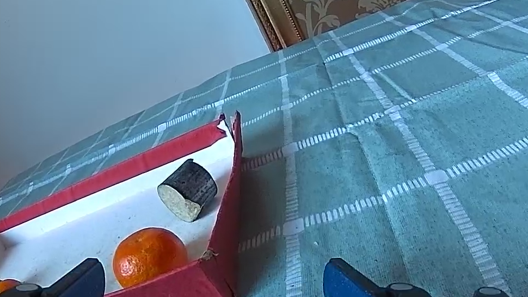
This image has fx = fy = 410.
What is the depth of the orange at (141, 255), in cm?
24.7
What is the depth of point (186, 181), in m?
0.29
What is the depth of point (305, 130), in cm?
34.4
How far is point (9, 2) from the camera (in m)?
0.84
